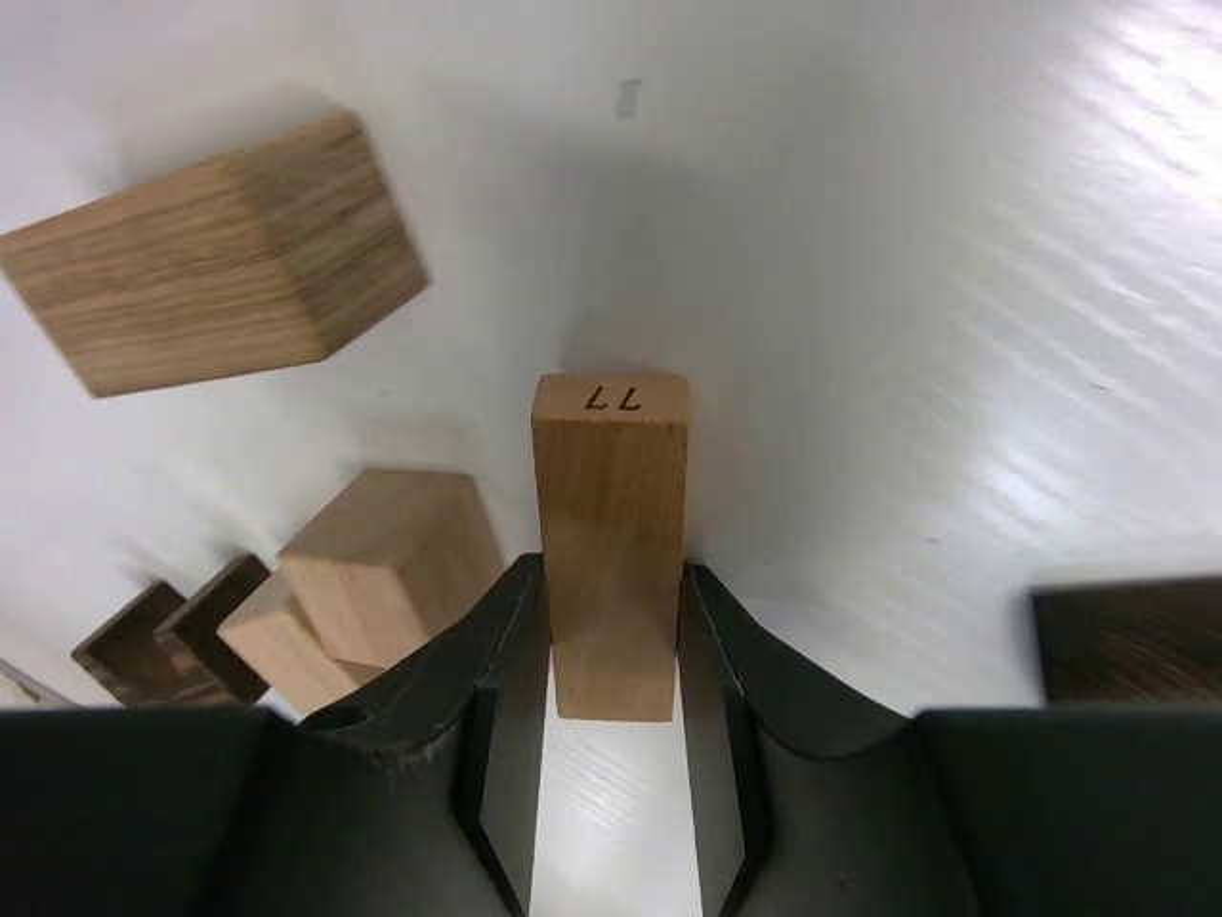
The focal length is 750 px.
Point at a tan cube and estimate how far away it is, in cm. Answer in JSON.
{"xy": [396, 558], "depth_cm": 13.7}
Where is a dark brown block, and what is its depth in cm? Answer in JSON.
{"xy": [1127, 640], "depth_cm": 12.3}
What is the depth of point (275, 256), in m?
0.103
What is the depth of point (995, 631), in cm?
13.2
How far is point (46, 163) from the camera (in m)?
0.145
